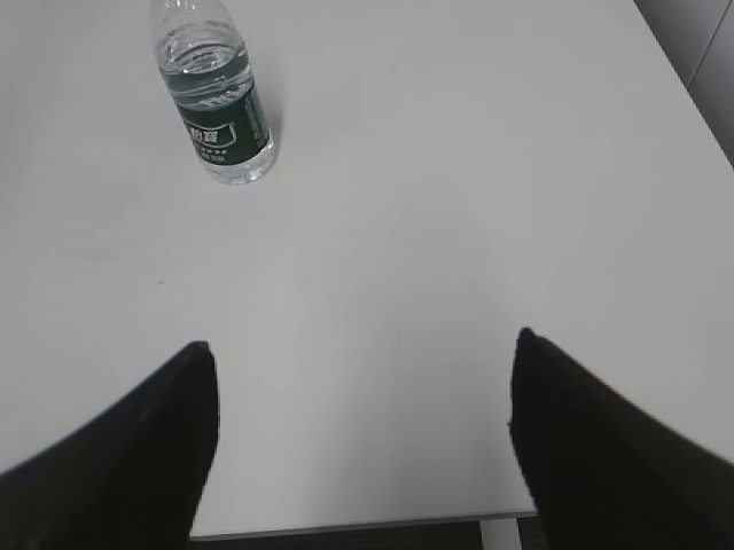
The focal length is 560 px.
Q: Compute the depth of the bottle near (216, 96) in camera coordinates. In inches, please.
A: It's roughly 14.7 in from the lens.
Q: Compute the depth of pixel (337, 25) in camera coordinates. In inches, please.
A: It's roughly 22.1 in from the lens.
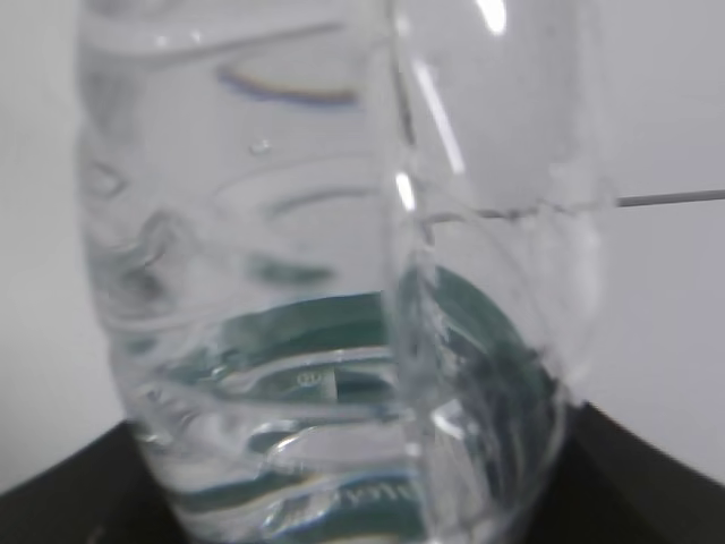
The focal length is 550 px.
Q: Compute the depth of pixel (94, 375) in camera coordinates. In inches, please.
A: It's roughly 12.2 in from the lens.
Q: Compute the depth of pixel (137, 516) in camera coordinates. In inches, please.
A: It's roughly 2.6 in from the lens.
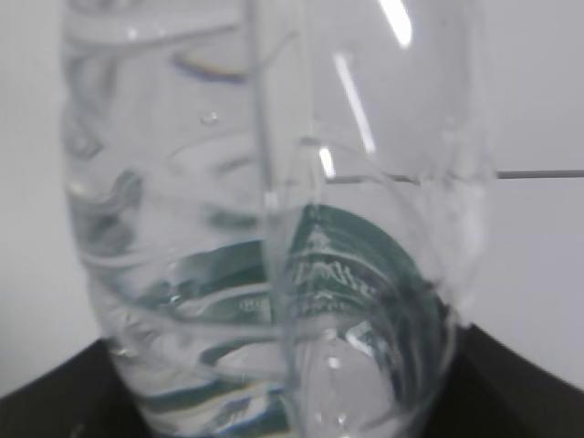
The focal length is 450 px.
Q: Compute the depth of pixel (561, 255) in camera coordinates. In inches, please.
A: It's roughly 10.3 in from the lens.
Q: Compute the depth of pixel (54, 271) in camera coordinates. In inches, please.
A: It's roughly 11.8 in from the lens.
